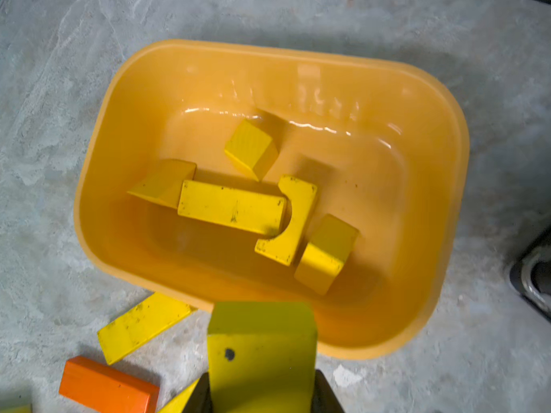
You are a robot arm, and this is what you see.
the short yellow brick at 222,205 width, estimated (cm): 3
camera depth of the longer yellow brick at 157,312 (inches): 9
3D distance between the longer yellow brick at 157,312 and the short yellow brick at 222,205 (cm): 10
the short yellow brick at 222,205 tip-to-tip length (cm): 9
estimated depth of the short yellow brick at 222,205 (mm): 219
